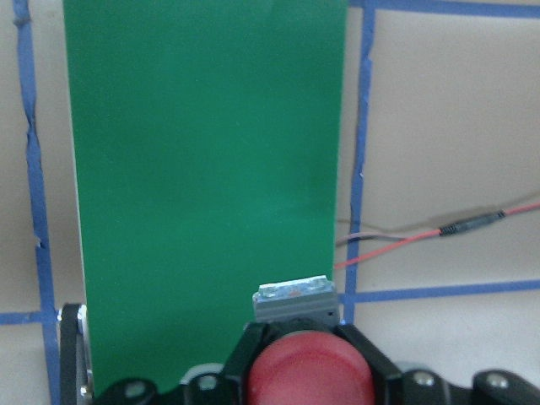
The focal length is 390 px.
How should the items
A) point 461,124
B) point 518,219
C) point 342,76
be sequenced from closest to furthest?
point 342,76
point 461,124
point 518,219

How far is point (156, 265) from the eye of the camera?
0.23 meters

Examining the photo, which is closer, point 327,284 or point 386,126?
point 327,284

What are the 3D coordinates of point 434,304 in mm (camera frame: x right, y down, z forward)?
(142, 89, 343)

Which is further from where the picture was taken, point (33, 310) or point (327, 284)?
point (33, 310)

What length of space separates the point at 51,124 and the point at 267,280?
183 millimetres

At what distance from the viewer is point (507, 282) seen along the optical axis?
0.35 meters

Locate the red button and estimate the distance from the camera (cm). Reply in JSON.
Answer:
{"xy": [310, 379], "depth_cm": 12.3}

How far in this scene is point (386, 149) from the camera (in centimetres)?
30.9

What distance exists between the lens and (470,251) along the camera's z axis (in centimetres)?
33.9

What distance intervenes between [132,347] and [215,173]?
116 millimetres

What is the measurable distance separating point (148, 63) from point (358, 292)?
23.7cm

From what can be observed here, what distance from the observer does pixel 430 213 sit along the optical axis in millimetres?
325

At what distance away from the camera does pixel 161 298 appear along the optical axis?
9.15 inches

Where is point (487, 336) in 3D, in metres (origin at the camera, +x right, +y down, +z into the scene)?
(0.198, 0.123, 0.359)

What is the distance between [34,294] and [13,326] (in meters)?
0.03

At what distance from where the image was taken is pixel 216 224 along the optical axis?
0.23 metres

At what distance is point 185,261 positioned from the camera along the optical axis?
231mm
